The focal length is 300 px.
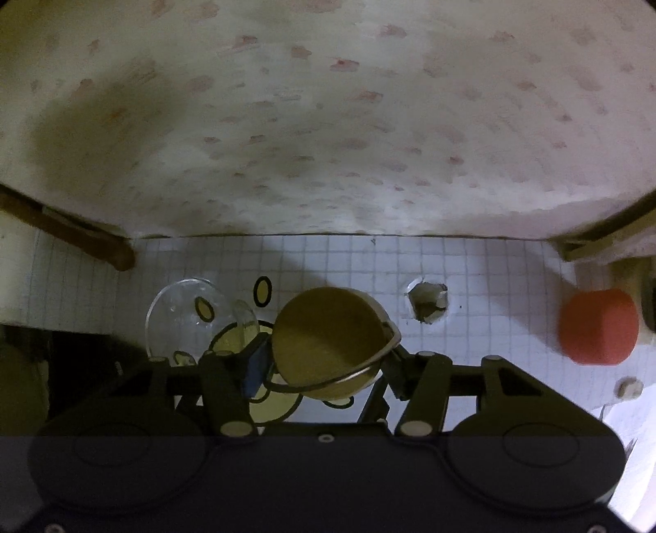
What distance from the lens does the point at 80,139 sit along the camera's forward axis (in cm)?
11.4

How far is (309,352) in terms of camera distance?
125 millimetres

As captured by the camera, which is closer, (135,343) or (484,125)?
(484,125)

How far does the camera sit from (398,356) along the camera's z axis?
4.31 inches

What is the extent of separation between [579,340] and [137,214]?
0.457 m

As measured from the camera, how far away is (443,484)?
0.134 feet

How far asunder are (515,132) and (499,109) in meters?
0.022

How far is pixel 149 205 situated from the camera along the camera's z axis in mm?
238

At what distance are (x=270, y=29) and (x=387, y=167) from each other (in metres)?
0.114

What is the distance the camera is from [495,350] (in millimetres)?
269

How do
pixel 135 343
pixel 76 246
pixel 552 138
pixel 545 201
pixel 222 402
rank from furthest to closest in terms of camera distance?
pixel 135 343, pixel 76 246, pixel 545 201, pixel 552 138, pixel 222 402

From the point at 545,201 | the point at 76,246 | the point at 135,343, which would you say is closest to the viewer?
the point at 545,201

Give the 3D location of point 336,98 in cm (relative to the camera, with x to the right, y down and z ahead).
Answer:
(0.5, -7.3, 10.8)

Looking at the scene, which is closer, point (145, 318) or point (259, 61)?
point (259, 61)

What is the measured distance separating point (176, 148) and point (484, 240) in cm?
29.2

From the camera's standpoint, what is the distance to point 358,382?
12.2 cm

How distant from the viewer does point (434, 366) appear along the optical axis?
8.8 cm

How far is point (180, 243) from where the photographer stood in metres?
0.346

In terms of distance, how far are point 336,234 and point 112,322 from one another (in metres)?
0.324

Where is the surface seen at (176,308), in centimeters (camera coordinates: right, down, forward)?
(-15.8, 3.2, 29.7)

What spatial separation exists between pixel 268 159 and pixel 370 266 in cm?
17.1

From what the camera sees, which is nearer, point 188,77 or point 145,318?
point 188,77

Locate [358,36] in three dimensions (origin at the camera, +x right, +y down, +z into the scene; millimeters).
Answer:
(10, -76, 73)
